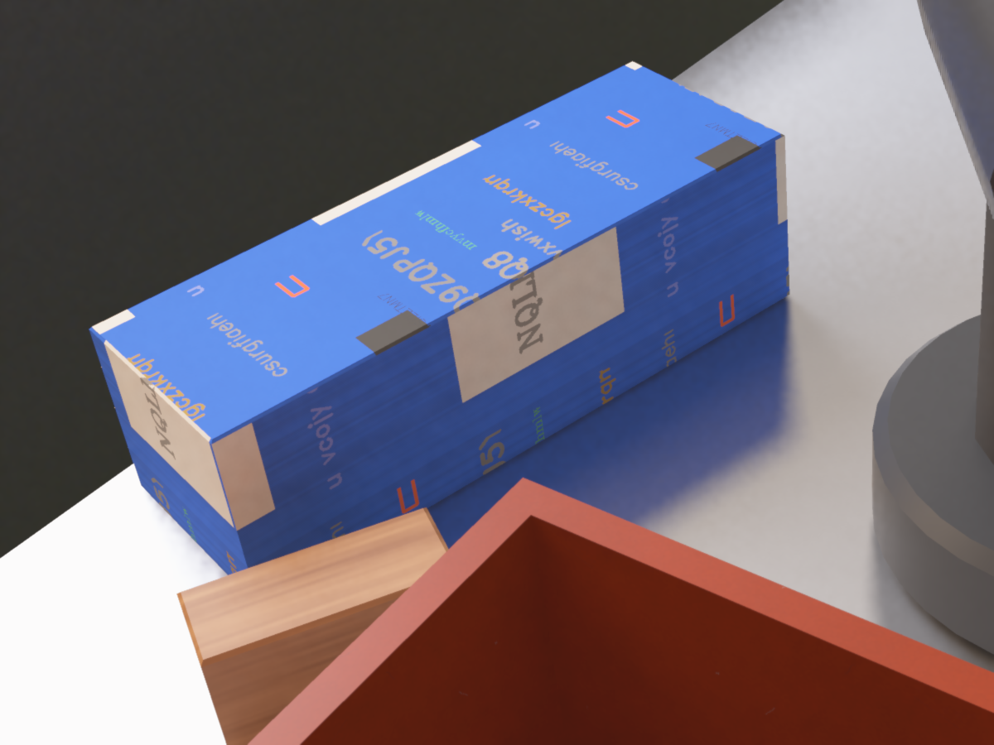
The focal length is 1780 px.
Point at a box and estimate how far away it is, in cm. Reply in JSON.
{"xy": [448, 316], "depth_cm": 50.0}
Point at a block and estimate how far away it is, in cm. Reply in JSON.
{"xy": [299, 616], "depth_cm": 45.0}
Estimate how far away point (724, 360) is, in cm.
56.9
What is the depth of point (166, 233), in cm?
79.4
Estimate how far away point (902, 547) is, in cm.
46.8
